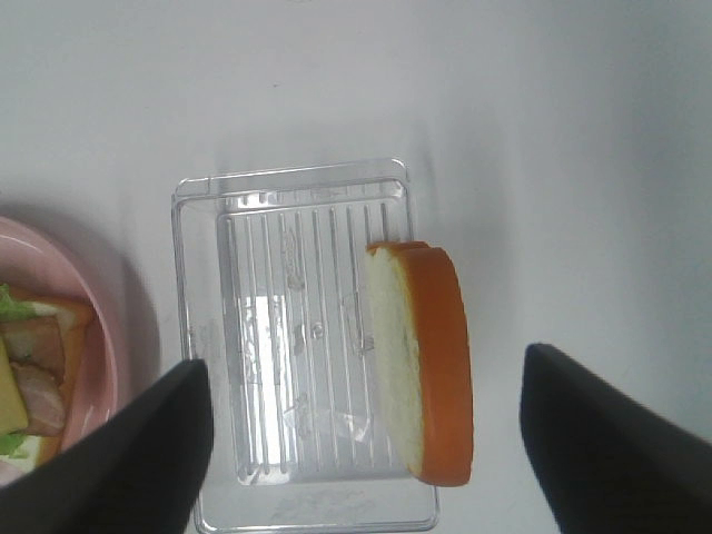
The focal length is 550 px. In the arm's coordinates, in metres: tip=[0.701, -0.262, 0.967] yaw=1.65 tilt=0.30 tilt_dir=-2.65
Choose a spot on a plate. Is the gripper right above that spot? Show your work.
Plate: at (36, 264)
Spot straight below the gripper: (385, 290)
Gap right in the image ~ -0.229 m
Gap up in the image ~ -0.003 m
Image right, in the arm's axes = (cos(yaw), sin(yaw)) = (cos(1.65), sin(1.65)) = (-0.079, 0.997)
Image up, in the arm's axes = (-sin(yaw), cos(yaw)) = (-0.997, -0.079)
Move = gap right * image right + gap up * image up = -0.229 * (-0.079, 0.997) + (-0.003) * (-0.997, -0.079) = (0.021, -0.228) m
New position = tip + move = (0.701, -0.262) + (0.021, -0.228) = (0.722, -0.490) m
Length of the move = sqrt(0.021**2 + (-0.228)**2) = 0.229 m
Lined up (within 0.02 m)? 0.229 >= 0.02, so no
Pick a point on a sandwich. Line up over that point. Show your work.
Sandwich: at (42, 328)
Spot straight below the gripper: (385, 290)
Gap right in the image ~ -0.203 m
Gap up in the image ~ -0.036 m
Image right, in the arm's axes = (cos(yaw), sin(yaw)) = (cos(1.65), sin(1.65)) = (-0.079, 0.997)
Image up, in the arm's axes = (-sin(yaw), cos(yaw)) = (-0.997, -0.079)
Move = gap right * image right + gap up * image up = -0.203 * (-0.079, 0.997) + (-0.036) * (-0.997, -0.079) = (0.052, -0.200) m
New position = tip + move = (0.701, -0.262) + (0.052, -0.200) = (0.753, -0.462) m
Length of the move = sqrt(0.052**2 + (-0.200)**2) = 0.207 m
Lined up already (within 0.02 m)? 0.207 >= 0.02, so no
